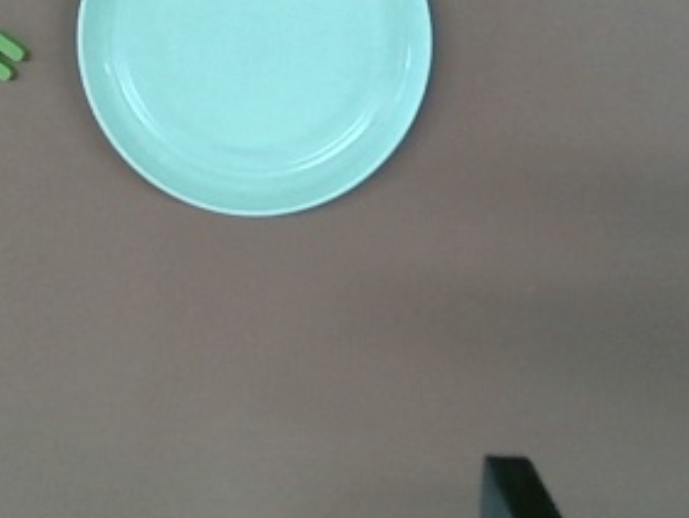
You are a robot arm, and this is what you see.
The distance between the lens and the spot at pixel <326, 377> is 24 in.
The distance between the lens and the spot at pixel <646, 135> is 22 in.
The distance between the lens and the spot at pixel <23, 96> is 21 in.
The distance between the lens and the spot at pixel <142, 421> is 25 in.
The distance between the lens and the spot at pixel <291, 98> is 22 in.
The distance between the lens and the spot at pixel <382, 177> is 23 in.
